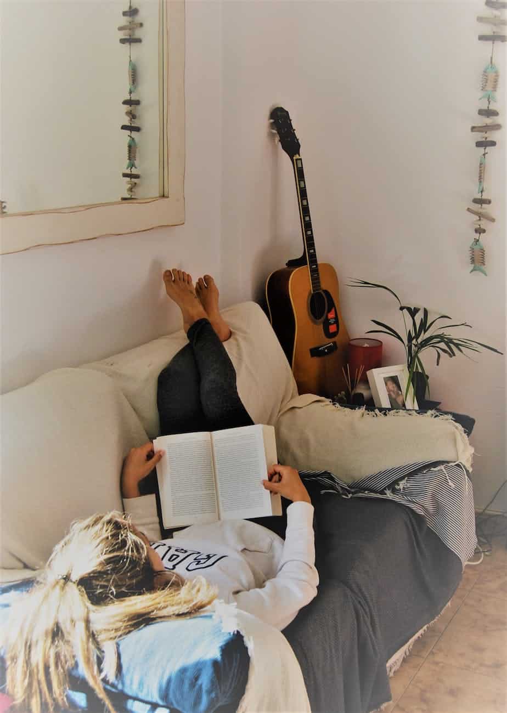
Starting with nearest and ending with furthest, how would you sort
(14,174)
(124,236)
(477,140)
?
(14,174)
(124,236)
(477,140)

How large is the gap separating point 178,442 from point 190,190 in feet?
3.21

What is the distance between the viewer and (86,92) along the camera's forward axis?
1778 mm

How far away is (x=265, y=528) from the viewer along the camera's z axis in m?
1.60

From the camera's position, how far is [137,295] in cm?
210

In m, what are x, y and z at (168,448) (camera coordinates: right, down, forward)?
(-0.19, 0.21, 1.65)

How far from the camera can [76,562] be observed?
1183 mm

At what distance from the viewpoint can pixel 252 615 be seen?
1164 millimetres

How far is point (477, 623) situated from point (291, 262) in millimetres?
1314

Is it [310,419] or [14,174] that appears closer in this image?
[14,174]

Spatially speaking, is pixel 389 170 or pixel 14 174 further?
pixel 389 170

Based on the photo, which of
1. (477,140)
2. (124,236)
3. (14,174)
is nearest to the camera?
(14,174)

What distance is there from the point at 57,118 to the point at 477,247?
4.72 ft

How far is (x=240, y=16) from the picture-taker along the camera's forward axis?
7.81ft

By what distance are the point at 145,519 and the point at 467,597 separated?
3.65 ft

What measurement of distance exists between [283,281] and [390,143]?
0.62 meters

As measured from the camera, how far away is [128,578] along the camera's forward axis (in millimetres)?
1175

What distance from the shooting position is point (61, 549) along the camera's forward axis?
125 centimetres

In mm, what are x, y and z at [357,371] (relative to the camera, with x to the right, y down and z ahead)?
(365, 53, 2562)

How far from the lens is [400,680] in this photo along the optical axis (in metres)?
1.82

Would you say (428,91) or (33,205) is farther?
(428,91)

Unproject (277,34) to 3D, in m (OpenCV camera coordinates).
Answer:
(0.08, -1.12, 2.53)

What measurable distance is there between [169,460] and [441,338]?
3.69ft
